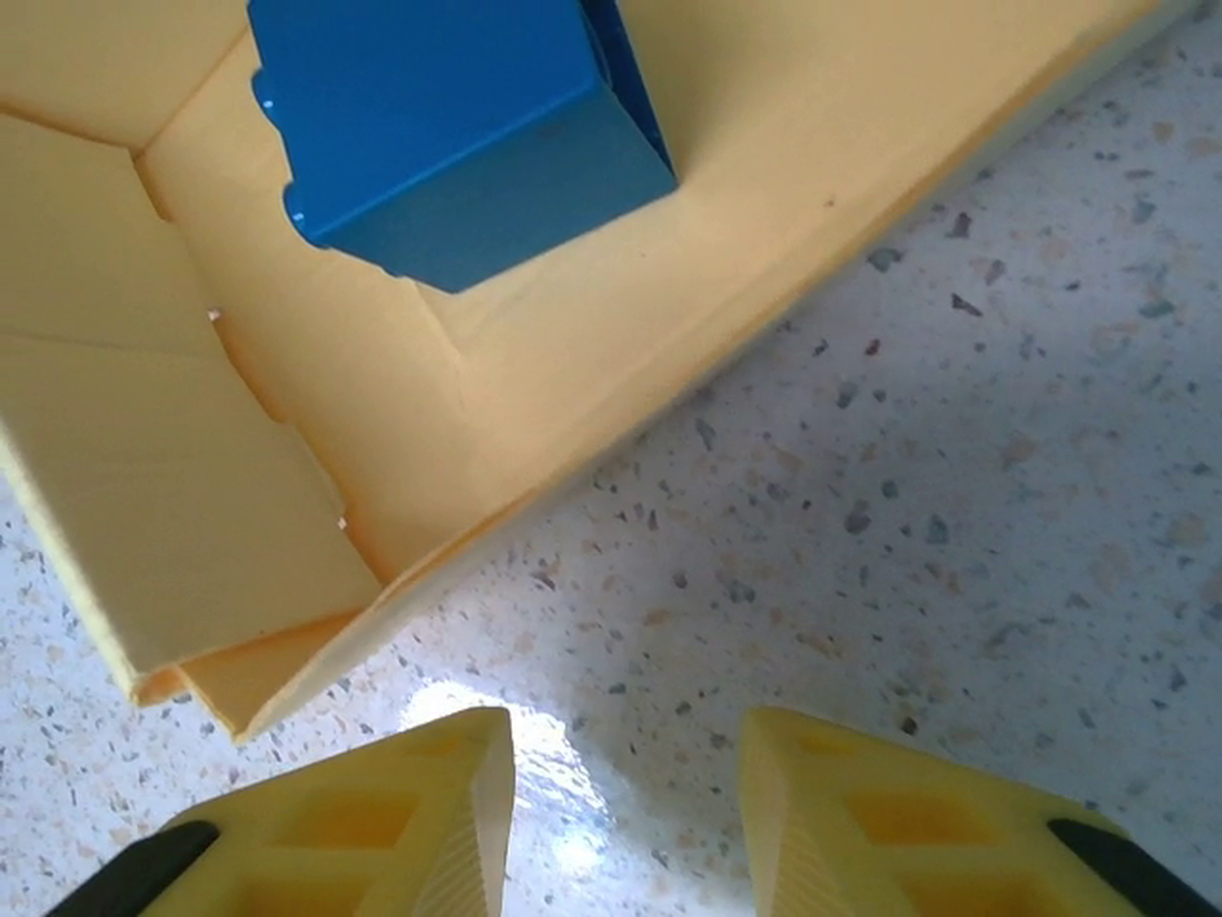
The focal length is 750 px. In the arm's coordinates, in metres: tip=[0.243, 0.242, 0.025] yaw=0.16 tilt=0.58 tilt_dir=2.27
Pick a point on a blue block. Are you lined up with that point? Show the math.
Blue block: at (464, 134)
Going straight down, the gripper lands at: (657, 710)
Gap right in the image ≈ -0.011 m
Gap up in the image ≈ 0.070 m
Image right, in the arm's axes = (cos(yaw), sin(yaw)) = (cos(0.16), sin(0.16)) = (0.987, 0.159)
Image up, in the arm's axes = (-sin(yaw), cos(yaw)) = (-0.159, 0.987)
Move = gap right * image right + gap up * image up = -0.011 * (0.987, 0.159) + 0.070 * (-0.159, 0.987) = (-0.022, 0.067) m
Target = tip + move = (0.243, 0.242) + (-0.022, 0.067) = (0.221, 0.309) m
Length of the move = sqrt((-0.022)^2 + 0.067^2) = 0.071 m
Lined up (within 0.02 m)? 0.071 >= 0.02, so no
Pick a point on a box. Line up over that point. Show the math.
Box: at (188, 457)
Going straight down, the gripper lands at: (657, 710)
Gap right in the image ≈ -0.061 m
Gap up in the image ≈ 0.037 m
Image right, in the arm's axes = (cos(yaw), sin(yaw)) = (cos(0.16), sin(0.16)) = (0.987, 0.159)
Image up, in the arm's axes = (-sin(yaw), cos(yaw)) = (-0.159, 0.987)
Move = gap right * image right + gap up * image up = -0.061 * (0.987, 0.159) + 0.037 * (-0.159, 0.987) = (-0.066, 0.027) m
Target = tip + move = (0.243, 0.242) + (-0.066, 0.027) = (0.177, 0.269) m
Length of the move = sqrt((-0.066)^2 + 0.027^2) = 0.071 m
Lined up before the move (within 0.02 m)? 0.071 >= 0.02, so no
